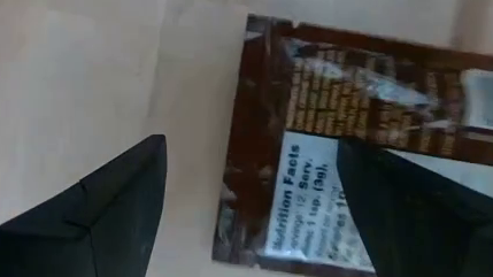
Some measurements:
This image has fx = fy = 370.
Q: Say whether the dark reddish printed card is less than 0.98 in from the pincer tips.
Options: No | Yes
A: No
